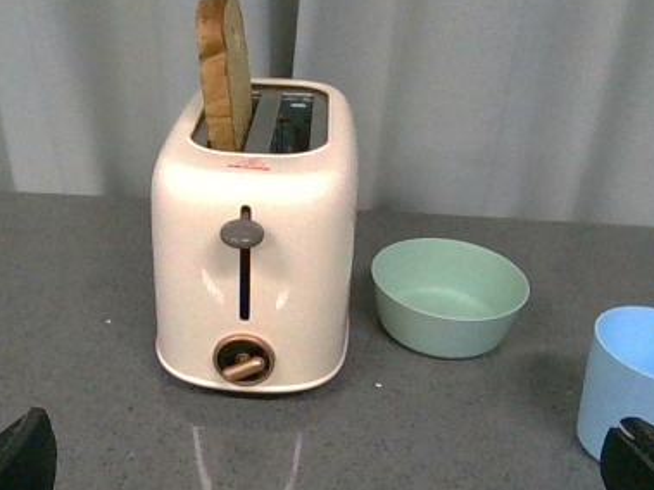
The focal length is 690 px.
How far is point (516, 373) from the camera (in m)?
0.505
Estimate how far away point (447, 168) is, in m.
0.719
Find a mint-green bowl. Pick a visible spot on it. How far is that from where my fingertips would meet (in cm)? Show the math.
Where the fingertips would meet: at (321, 438), depth ~ 10.2 cm
Mint-green bowl: at (452, 295), depth ~ 58.4 cm
Forward = object depth - fingertip depth = 58.4 - 10.2 = 48.2 cm
Right of the fingertips ~ 15.3 cm
Down from the fingertips ~ -1.9 cm
Distance = sqrt(forward**2 + right**2 + down**2) = sqrt(48.2**2 + 15.3**2 + (-1.9)**2) = 50.6 cm
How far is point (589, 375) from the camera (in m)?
0.420
